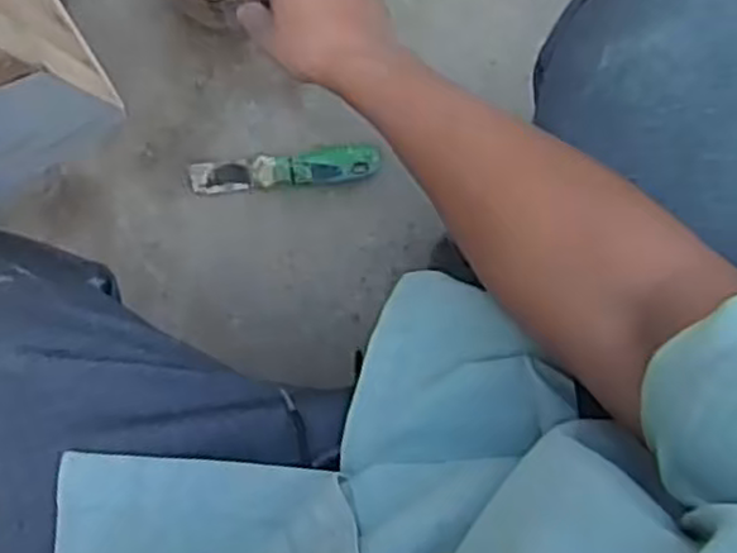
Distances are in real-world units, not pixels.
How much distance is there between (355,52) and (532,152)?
0.457 ft

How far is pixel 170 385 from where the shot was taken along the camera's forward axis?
0.542 meters

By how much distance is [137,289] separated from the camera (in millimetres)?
808

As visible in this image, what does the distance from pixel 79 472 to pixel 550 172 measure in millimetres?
303

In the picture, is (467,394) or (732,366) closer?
(732,366)

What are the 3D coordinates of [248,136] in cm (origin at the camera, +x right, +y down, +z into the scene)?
(-10.7, -12.4, 80.6)

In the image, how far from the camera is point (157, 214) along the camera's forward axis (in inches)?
31.63

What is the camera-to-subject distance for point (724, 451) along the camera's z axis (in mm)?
303

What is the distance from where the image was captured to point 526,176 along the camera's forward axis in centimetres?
43.1

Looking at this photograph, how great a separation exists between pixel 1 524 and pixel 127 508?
0.074 meters

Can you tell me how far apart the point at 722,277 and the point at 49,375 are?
36.8 cm

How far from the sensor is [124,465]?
506 mm

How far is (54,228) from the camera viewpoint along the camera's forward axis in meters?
0.798

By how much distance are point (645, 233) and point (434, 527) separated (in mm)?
155

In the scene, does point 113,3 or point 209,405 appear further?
point 113,3

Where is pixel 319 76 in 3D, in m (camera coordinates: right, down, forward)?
(-0.029, -0.118, 0.538)

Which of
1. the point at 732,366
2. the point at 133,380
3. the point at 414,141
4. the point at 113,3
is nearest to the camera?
the point at 732,366

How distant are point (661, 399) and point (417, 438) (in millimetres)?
178

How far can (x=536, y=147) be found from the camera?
0.435 m

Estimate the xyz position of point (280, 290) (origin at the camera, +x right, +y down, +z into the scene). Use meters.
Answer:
(-0.080, 0.013, 0.818)

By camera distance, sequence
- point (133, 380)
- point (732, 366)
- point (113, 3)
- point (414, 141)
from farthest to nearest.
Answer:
point (113, 3), point (133, 380), point (414, 141), point (732, 366)

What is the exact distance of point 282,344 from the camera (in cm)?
81.8
